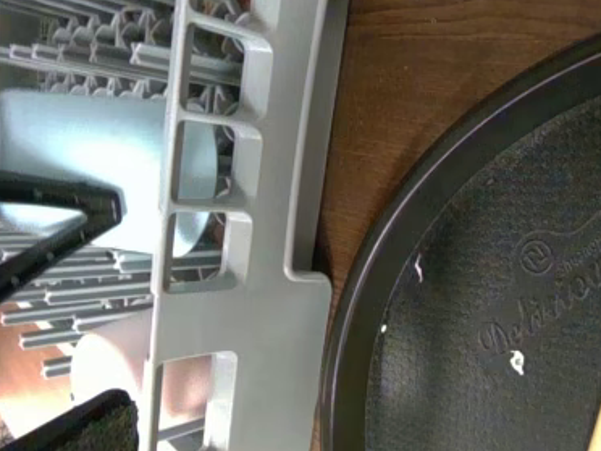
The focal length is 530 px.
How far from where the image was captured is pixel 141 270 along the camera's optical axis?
0.453 metres

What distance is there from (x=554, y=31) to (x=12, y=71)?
569 millimetres

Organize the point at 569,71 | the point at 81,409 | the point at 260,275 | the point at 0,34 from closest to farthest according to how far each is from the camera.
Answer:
1. the point at 81,409
2. the point at 569,71
3. the point at 260,275
4. the point at 0,34

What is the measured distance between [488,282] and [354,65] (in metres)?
0.138

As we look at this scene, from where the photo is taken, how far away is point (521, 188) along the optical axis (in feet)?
0.682

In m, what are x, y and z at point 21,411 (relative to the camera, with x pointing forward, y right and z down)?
(0.745, -0.367, 0.247)

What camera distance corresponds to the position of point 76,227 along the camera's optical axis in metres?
0.226

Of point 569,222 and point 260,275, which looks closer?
point 569,222

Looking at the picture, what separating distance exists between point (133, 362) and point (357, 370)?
0.112 meters

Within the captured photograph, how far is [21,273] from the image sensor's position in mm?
217

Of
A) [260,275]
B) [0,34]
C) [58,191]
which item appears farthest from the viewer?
[0,34]

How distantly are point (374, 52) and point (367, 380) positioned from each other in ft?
0.569

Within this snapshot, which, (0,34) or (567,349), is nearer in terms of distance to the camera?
(567,349)

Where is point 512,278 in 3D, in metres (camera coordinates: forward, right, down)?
(0.212, 0.090, 0.023)

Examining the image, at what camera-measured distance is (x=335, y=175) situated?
0.295 metres

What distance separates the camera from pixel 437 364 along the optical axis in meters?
0.243

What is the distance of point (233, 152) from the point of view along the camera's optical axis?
0.262 metres

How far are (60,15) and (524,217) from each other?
0.526 m

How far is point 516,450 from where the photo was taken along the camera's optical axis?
8.34 inches

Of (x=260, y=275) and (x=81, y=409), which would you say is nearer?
(x=81, y=409)

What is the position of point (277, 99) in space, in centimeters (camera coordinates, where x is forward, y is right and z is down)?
(25.0, -1.0, -5.9)

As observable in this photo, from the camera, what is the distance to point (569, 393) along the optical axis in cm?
19.4

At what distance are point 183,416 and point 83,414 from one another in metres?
0.203
